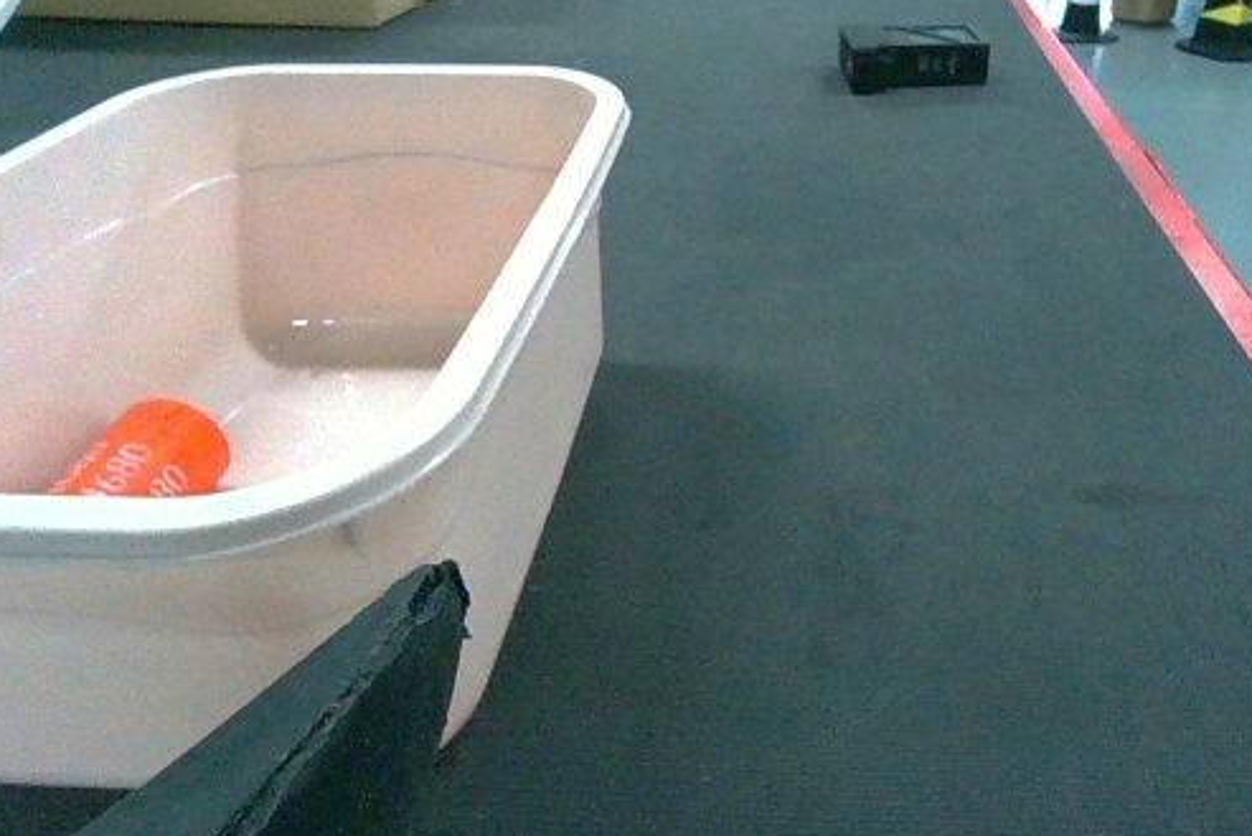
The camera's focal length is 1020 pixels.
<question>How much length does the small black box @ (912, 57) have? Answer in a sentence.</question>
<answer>Measured end to end, the small black box @ (912, 57) is approximately 14.8 centimetres.</answer>
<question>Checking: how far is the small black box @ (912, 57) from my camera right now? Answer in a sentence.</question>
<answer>The camera depth at the small black box @ (912, 57) is 97.4 centimetres.</answer>
